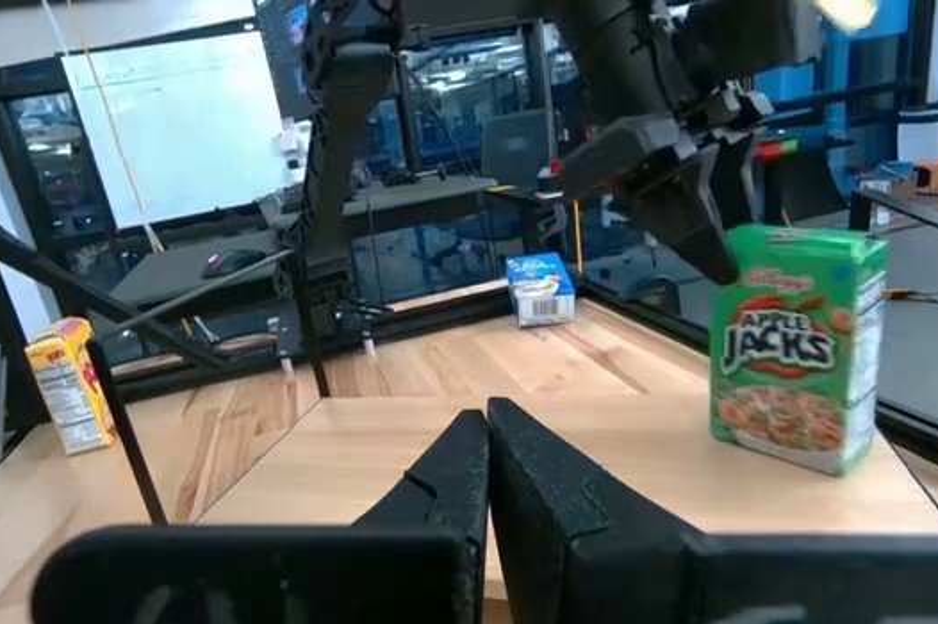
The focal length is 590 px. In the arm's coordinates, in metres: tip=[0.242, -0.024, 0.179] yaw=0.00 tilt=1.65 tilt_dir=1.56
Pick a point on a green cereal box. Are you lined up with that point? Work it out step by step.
Green cereal box: at (798, 314)
Where the gripper would land if it went straight down: below the picture
Gap right in the picture ≈ 0.175 m
Gap up in the picture ≈ 0.201 m
Picture right, in the arm's axes = (cos(yaw), sin(yaw)) = (cos(0.00), sin(0.00)) = (1.000, 0.000)
Picture up, in the arm's axes = (-sin(yaw), cos(yaw)) = (0.000, 1.000)
Move = gap right × picture right + gap up × picture up = 0.175 × (1.000, 0.000) + 0.201 × (0.000, 1.000) = (0.175, 0.201) m
New position = tip + move = (0.242, -0.024) + (0.175, 0.201) = (0.417, 0.177) m
Length of the move = √(0.175² + 0.201²) = 0.267 m
Lined up (within 0.02 m)? 0.267 ≥ 0.02, so no
